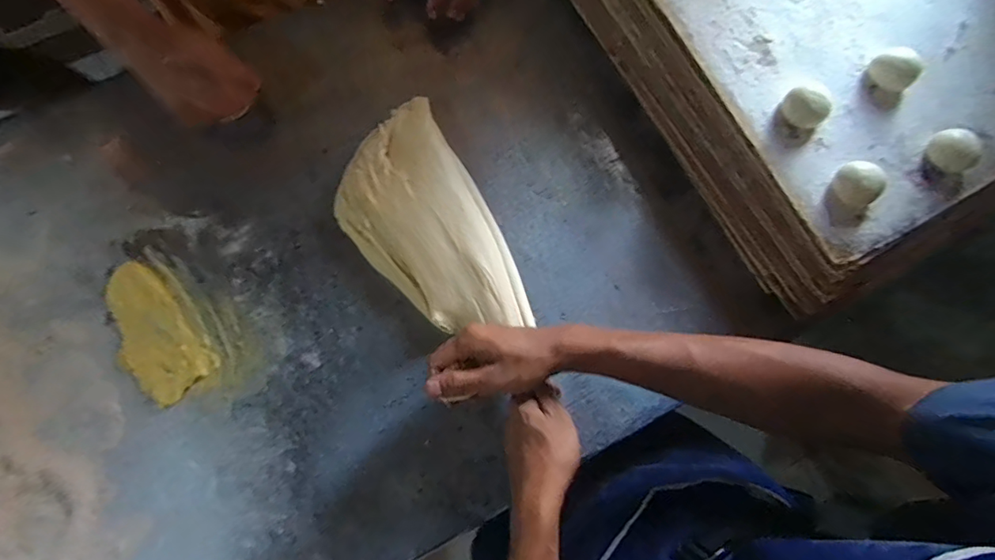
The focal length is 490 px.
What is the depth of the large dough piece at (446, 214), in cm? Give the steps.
Edge pixels: (403, 103), (532, 327)
Real size: about 28.1 cm
Apparent size = sqrt((532 - 403)^2 + (327 - 103)^2) = 258 px
Depth = focal length * real size / apparent size = 490 * 28.1 / 258 = 53.4 cm
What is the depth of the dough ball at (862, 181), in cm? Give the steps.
Edge pixels: (830, 184), (887, 184)
Real size: about 5.4 cm
Apparent size = 887 - 830 = 57 px
Depth = focal length * real size / apparent size = 490 * 5.4 / 57 = 46.4 cm
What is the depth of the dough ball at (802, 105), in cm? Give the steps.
Edge pixels: (778, 107), (832, 107)
Real size: about 5.2 cm
Apparent size = 832 - 778 = 54 px
Depth = focal length * real size / apparent size = 490 * 5.2 / 54 = 47.2 cm
